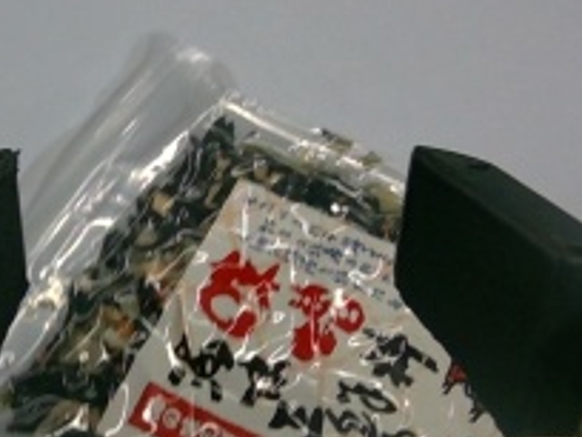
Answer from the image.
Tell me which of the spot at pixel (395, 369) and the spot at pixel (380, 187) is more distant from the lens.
spot at pixel (380, 187)
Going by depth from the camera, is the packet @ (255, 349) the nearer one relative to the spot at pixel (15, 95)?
yes
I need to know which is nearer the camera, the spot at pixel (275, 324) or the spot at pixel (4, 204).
spot at pixel (4, 204)
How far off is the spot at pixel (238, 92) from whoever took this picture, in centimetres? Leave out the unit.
25.3
